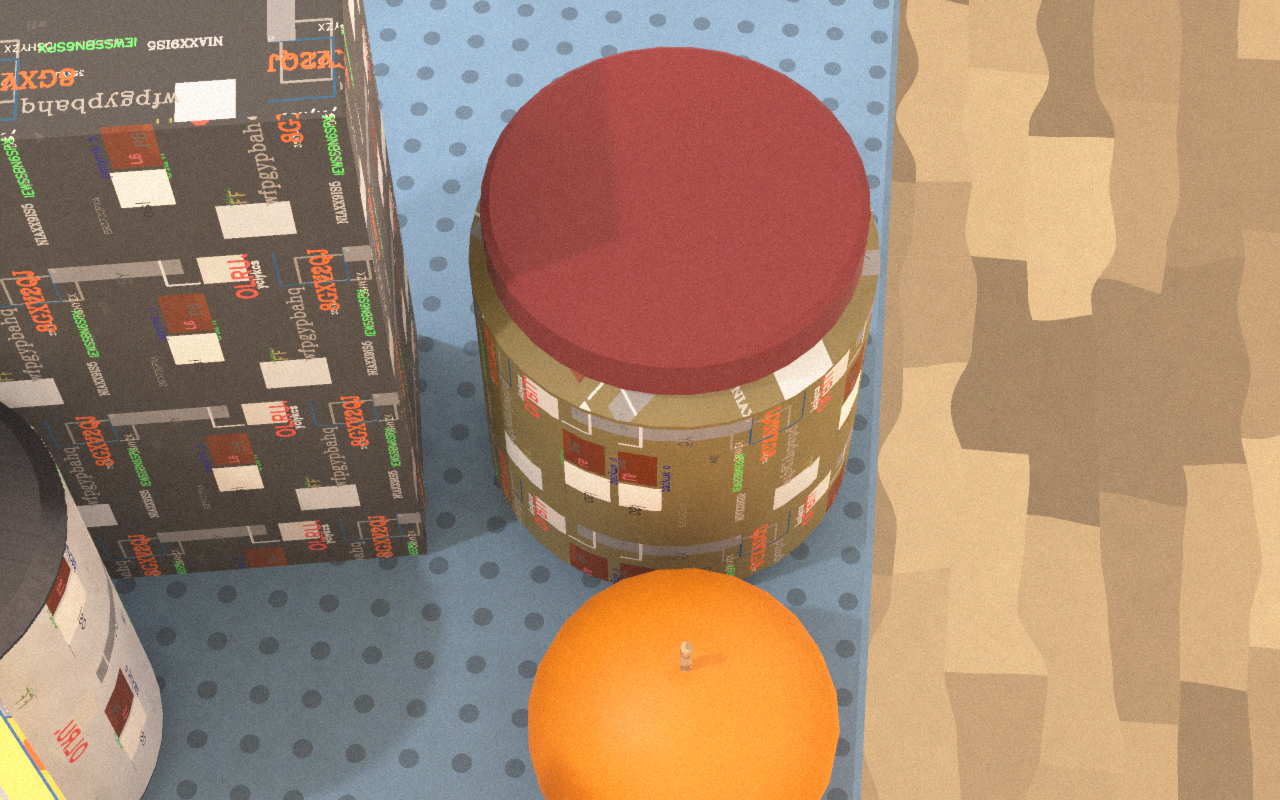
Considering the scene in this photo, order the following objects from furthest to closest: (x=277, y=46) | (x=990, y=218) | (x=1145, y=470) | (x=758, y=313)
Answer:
(x=990, y=218)
(x=1145, y=470)
(x=758, y=313)
(x=277, y=46)

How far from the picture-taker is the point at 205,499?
51.4cm

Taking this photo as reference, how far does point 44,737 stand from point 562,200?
15.2cm

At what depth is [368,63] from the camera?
46.9 centimetres

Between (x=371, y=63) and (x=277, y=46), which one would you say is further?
(x=371, y=63)

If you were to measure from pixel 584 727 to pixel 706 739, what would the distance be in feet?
0.09

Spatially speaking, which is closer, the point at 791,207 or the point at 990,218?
the point at 791,207

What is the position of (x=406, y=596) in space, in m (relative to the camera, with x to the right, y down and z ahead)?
(-0.056, 0.047, 0.544)

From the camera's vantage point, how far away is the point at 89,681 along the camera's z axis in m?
0.46

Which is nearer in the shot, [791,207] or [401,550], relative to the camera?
[791,207]

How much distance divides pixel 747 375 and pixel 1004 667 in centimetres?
97.0

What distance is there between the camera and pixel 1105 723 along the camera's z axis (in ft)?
4.52

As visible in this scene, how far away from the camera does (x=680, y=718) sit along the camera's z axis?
0.46 m

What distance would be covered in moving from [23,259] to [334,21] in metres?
0.08

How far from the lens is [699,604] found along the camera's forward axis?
477 mm

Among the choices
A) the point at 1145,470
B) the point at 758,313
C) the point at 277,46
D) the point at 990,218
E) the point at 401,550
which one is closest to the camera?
the point at 277,46

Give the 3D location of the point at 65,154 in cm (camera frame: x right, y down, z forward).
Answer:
(-10.2, -4.4, 39.9)

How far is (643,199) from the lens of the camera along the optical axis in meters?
0.47

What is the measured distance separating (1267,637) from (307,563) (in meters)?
0.99

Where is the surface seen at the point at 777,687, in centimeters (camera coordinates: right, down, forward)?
(2.9, 6.0, 46.9)

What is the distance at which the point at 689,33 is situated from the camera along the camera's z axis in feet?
2.07

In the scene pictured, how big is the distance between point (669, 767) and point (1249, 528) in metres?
1.05

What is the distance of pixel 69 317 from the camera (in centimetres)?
44.4
